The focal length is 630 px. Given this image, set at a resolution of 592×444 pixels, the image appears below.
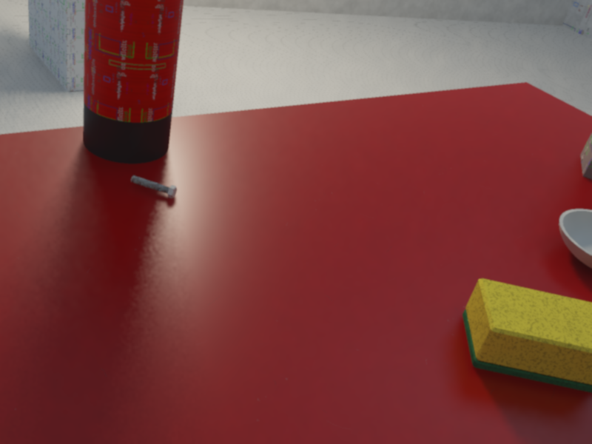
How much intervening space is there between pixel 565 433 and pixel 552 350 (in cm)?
5.1

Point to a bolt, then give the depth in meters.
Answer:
(155,186), 0.513 meters

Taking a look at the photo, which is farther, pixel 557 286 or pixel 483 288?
pixel 557 286

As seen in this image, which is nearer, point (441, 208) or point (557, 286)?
point (557, 286)

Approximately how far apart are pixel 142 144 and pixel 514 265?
33.5cm

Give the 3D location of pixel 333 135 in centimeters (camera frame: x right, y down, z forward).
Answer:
(4.0, -9.4, 67.8)

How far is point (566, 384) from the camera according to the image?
0.419m

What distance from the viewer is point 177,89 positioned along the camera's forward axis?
2.221m

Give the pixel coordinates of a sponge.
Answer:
(530, 334)

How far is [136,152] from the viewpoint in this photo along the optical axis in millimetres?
542

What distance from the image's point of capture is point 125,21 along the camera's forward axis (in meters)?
0.476

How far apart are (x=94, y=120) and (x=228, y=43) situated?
2316 mm

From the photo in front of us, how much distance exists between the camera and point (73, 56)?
197.8cm

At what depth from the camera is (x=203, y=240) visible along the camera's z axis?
18.71 inches

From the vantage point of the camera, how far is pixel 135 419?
0.334m

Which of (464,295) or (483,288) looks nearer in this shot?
(483,288)

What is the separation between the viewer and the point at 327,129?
27.02 inches

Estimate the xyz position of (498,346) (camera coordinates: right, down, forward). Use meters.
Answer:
(0.131, 0.081, 0.407)

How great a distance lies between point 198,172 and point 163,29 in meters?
0.126
